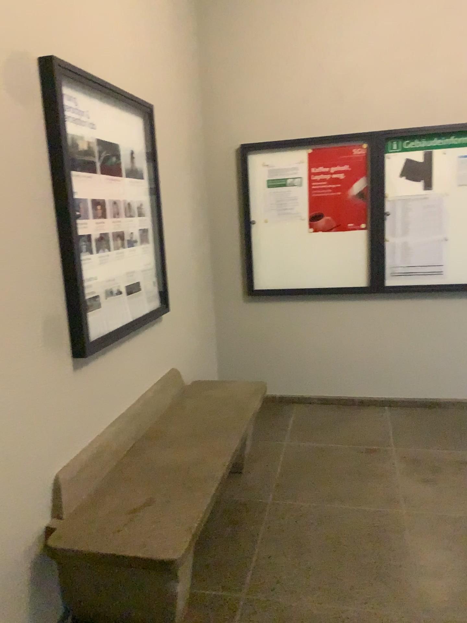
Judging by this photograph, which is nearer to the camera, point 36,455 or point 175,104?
point 36,455

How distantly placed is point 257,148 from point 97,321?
2.14 metres

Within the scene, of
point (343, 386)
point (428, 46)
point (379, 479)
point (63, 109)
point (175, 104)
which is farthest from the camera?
point (343, 386)

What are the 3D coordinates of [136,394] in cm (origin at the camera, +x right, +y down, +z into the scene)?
(-49, 45, 261)

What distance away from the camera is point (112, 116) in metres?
2.35

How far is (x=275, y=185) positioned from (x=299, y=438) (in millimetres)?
1819

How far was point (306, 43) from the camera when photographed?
360 cm

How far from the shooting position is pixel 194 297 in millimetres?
3633

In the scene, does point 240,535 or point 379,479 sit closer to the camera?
point 240,535

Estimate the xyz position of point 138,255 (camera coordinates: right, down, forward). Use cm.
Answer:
(-48, -25, 264)

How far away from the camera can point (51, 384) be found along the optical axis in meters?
1.88

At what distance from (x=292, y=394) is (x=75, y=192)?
2598 mm

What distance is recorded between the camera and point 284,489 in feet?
9.21

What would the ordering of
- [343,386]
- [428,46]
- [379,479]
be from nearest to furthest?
[379,479] < [428,46] < [343,386]

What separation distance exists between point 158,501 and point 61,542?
36 centimetres

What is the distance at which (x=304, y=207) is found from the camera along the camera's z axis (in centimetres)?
380

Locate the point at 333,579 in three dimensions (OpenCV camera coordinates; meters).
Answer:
(0.42, 1.13, 2.12)

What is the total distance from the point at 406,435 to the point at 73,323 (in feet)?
7.70

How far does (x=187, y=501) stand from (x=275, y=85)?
9.68 ft

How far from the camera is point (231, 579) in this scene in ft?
7.11

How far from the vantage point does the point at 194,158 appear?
3.64m

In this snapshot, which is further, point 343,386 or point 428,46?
point 343,386

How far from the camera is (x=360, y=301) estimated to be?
384 centimetres
